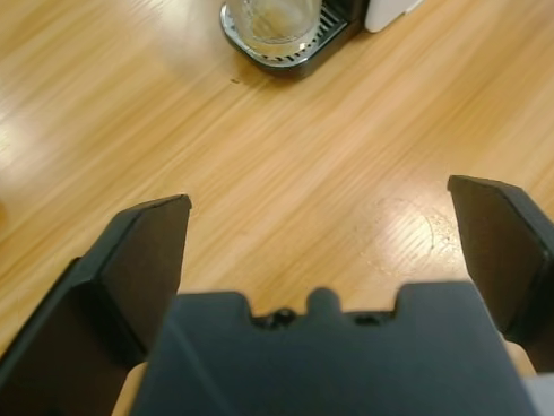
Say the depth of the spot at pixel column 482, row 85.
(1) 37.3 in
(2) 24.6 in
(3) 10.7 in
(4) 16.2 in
(3)

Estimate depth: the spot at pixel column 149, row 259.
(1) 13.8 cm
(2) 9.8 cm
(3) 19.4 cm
(2)

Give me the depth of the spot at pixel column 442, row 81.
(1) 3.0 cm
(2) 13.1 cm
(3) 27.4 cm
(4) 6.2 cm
(3)

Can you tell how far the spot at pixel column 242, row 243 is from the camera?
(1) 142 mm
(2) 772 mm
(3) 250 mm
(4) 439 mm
(3)

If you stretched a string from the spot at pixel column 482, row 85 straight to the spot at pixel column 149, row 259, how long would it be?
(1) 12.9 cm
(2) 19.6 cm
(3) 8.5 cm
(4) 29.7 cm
(4)

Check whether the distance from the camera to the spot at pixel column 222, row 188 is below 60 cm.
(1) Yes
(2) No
(1)

